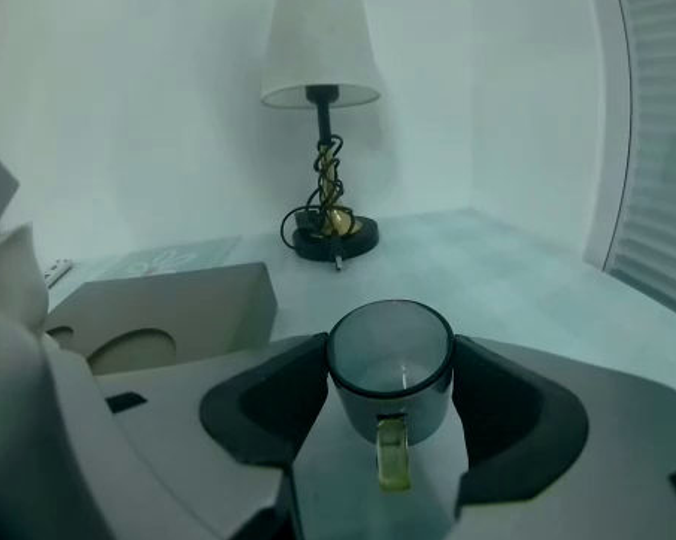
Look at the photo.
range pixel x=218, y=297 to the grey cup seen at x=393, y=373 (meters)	0.127
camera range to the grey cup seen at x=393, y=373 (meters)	0.079
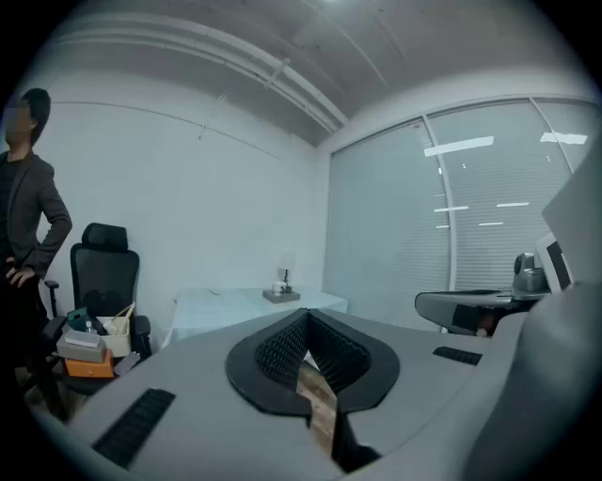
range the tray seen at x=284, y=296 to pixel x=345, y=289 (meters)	0.568
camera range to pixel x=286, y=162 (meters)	1.465
